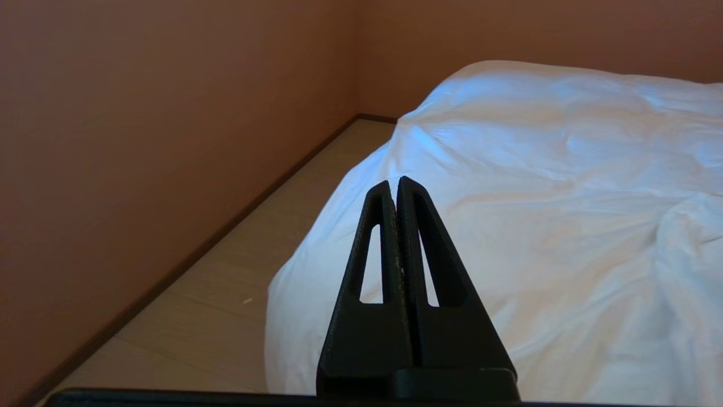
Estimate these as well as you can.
pixel (x=630, y=26) minus pixel (x=547, y=183) depth (cm): 134.5
pixel (x=461, y=52) z-depth (cm): 234.0
estimated depth of pixel (x=597, y=186) (cm): 68.5
pixel (x=514, y=96) distance from viewpoint (cm): 116.5
depth reading for pixel (x=524, y=95) (cm): 118.4
camera range to pixel (x=491, y=280) (cm): 45.3
